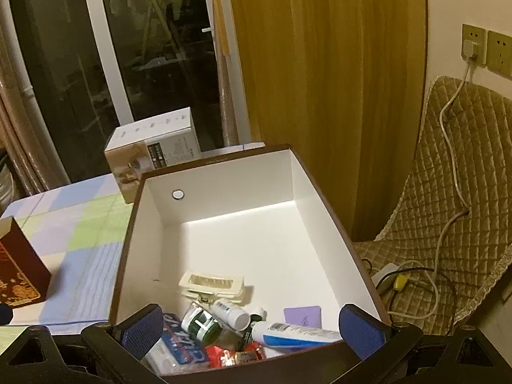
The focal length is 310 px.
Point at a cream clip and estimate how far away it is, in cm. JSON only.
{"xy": [215, 285], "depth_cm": 40.0}
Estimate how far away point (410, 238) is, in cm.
78.7
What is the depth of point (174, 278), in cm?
45.3
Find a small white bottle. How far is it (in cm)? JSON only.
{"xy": [231, 312], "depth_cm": 34.7}
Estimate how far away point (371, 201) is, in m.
0.930
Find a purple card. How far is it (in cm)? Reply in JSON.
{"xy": [304, 314], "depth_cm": 37.4}
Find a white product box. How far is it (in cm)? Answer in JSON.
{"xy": [152, 149], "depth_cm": 56.0}
